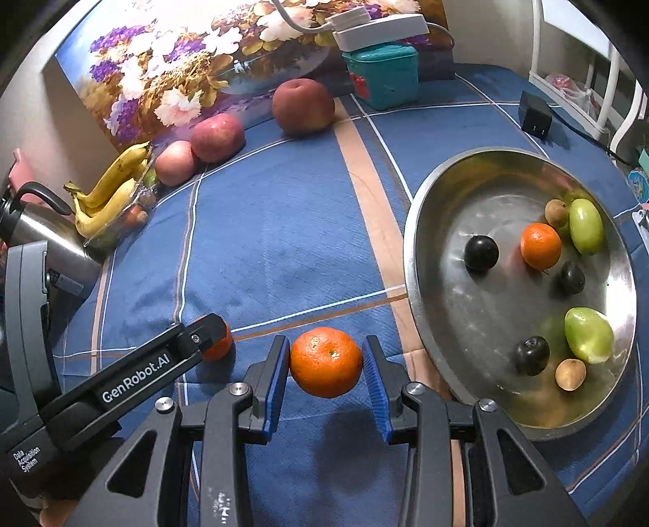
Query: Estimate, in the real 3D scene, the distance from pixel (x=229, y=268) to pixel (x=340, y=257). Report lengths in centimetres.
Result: They're about 10.8 cm apart.
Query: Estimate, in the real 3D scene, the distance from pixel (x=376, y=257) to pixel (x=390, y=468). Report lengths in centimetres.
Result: They're about 15.8 cm apart.
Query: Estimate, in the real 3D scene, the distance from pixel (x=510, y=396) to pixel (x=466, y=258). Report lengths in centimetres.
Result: They're about 10.6 cm apart.
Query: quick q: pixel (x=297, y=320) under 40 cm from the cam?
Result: yes
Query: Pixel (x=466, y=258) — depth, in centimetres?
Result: It's roughly 16.0 cm from the lens.
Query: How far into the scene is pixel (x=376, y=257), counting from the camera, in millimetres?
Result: Maybe 189 mm.
